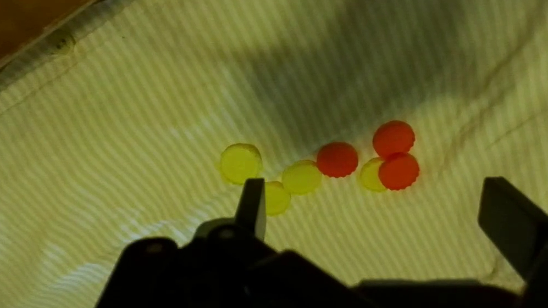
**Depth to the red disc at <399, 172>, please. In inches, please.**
Roughly 12 inches

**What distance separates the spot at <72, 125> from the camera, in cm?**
Roughly 30 centimeters

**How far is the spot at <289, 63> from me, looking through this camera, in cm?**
Roughly 27 centimeters

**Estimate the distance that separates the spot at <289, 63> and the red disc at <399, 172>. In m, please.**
Roughly 0.12 meters

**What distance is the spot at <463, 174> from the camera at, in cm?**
Roughly 30 centimeters

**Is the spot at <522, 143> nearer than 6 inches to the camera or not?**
No

